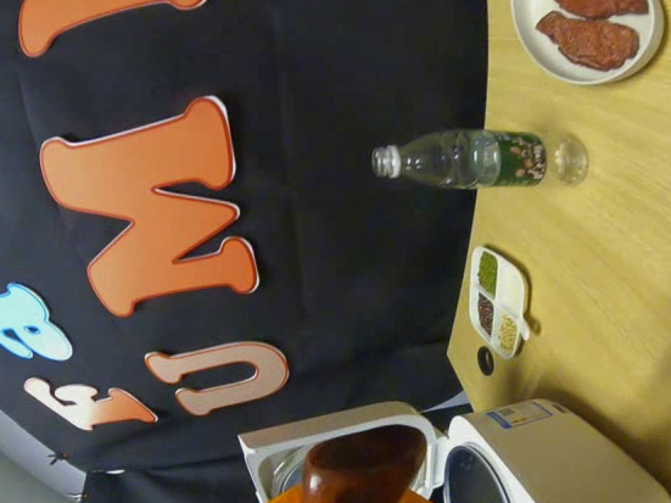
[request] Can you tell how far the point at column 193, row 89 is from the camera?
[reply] Approximately 45.4 centimeters
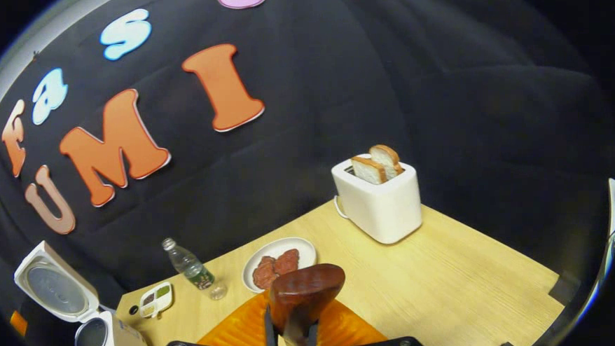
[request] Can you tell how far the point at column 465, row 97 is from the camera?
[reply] Approximately 51.3 centimeters
